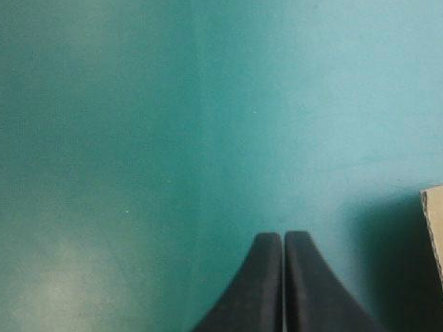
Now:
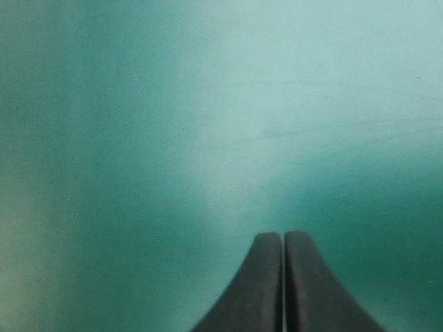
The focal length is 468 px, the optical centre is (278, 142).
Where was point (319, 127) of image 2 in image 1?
[416, 154]
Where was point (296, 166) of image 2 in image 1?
[395, 189]
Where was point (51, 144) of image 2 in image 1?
[187, 167]
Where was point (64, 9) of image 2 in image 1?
[199, 56]
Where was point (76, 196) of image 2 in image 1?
[205, 211]
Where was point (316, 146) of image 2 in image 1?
[413, 171]
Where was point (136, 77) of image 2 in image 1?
[254, 111]
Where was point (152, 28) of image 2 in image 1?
[268, 70]
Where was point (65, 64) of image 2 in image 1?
[199, 102]
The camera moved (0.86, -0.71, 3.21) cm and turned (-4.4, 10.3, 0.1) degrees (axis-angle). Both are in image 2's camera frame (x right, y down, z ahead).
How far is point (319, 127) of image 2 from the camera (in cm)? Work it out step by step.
Match in image 1: (416, 154)
Lens distortion: small
Without the rotation = (416, 154) rotated by (4.4, -10.3, -0.1) degrees = (328, 118)
Shift in x = 328 - 319 = 9 px, too small to triangulate
Estimated depth ~ 26.3 cm
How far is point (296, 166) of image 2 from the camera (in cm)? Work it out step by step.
Match in image 1: (395, 189)
Lens distortion: small
Without the rotation = (395, 189) rotated by (4.4, -10.3, -0.1) degrees = (308, 152)
Shift in y = 152 - 166 = -14 px
Pixels from centre = 152 - 142 = 10 px
Depth = (focal length * move down - pixels from centre * move ahead) / shift = (468 * (-0.71) - 10 * 3.21) / (-14) = (-332.28 - 32.1) / (-14) = -364.38 / (-14) = 26.0 cm
